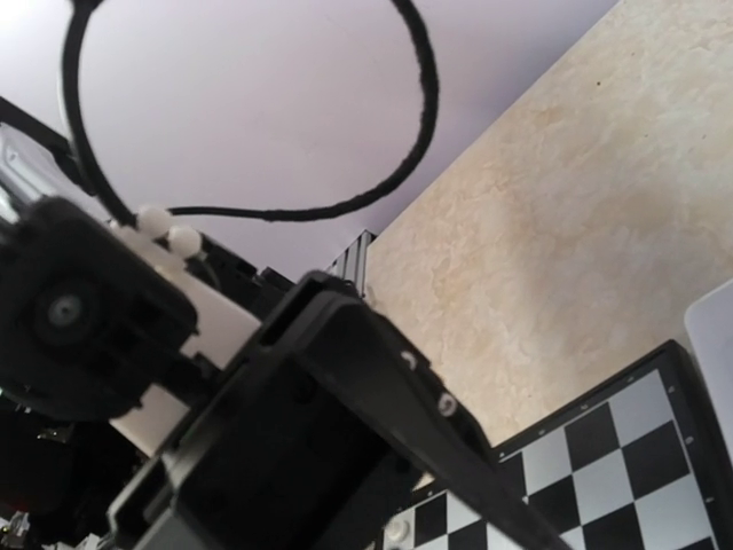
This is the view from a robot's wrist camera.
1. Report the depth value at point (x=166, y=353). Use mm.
around 129 mm
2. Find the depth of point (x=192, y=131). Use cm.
around 77.3 cm
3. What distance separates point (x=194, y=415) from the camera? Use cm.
around 16.0 cm
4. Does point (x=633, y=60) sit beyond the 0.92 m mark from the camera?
nope
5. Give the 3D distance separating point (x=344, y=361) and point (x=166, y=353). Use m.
around 0.042 m
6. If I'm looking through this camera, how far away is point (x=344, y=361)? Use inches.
around 5.5 in
